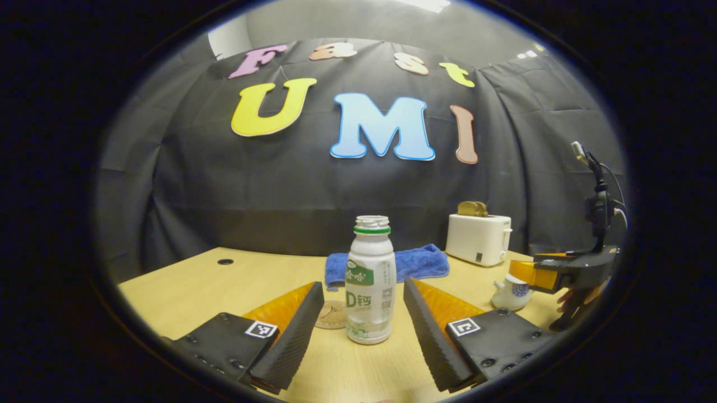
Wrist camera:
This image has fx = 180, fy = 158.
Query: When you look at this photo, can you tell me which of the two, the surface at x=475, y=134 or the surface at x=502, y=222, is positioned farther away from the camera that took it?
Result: The surface at x=475, y=134
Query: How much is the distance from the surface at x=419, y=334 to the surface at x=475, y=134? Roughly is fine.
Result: 36 inches
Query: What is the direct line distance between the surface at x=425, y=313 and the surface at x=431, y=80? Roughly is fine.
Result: 38 inches
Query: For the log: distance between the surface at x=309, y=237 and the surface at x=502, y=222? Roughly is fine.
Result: 25 inches
